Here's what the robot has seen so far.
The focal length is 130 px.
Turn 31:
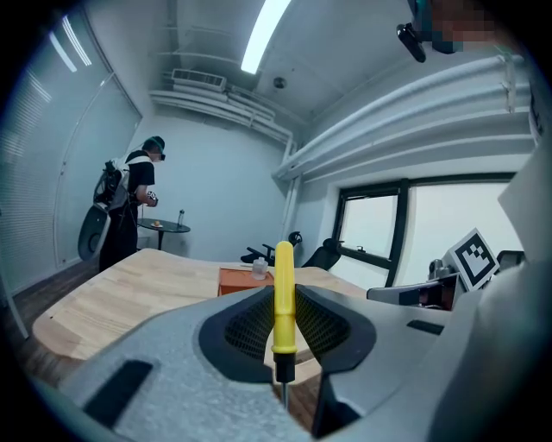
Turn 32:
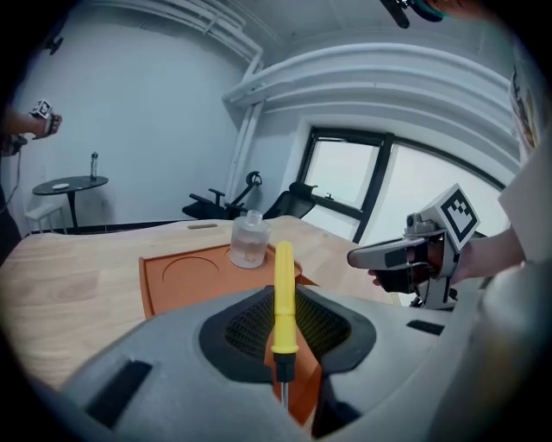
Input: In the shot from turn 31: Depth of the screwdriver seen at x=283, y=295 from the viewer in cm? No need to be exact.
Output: 10
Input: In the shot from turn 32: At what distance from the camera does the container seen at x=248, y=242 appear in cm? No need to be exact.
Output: 20
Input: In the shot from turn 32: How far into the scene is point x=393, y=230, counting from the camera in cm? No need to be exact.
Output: 102
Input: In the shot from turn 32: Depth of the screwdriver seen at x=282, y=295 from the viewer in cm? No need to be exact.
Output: 10
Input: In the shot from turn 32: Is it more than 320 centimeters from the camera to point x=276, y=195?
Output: Nope.
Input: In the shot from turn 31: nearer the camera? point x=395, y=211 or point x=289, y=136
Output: point x=395, y=211
